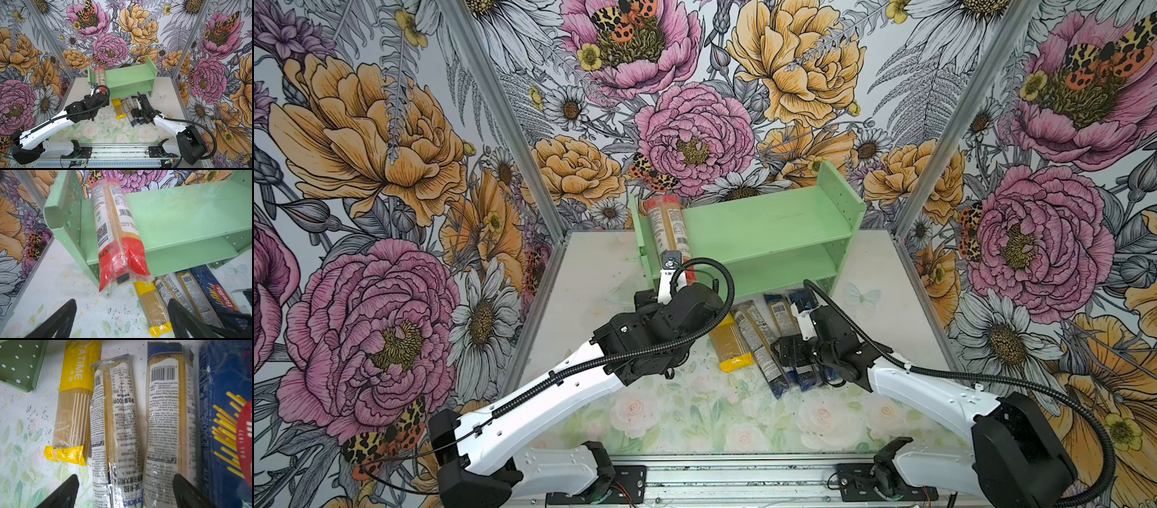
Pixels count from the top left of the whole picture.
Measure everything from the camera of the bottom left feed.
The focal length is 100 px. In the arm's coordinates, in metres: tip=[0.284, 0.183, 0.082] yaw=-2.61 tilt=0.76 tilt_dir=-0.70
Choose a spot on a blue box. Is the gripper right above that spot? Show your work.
Blue box: pixel (230, 378)
Where the gripper would land: (136, 468)
Error right in the image ≈ 0.115 m
Error up in the image ≈ 0.096 m
Image right, in the arm's axes = (cos(yaw), sin(yaw)) = (cos(-2.61), sin(-2.61)) = (-0.862, -0.507)
Image up, in the arm's axes = (-sin(yaw), cos(yaw)) = (0.507, -0.862)
Move = error right · image right + error up · image up = 0.115 · (-0.862, -0.507) + 0.096 · (0.507, -0.862) = (-0.050, -0.141) m
Goal = tip + move = (0.284, 0.183) + (-0.050, -0.141) = (0.234, 0.042) m
Distance to move = √((-0.050)² + (-0.141)²) = 0.150 m
Lined up (within 0.02 m)? 0.150 ≥ 0.02, so no
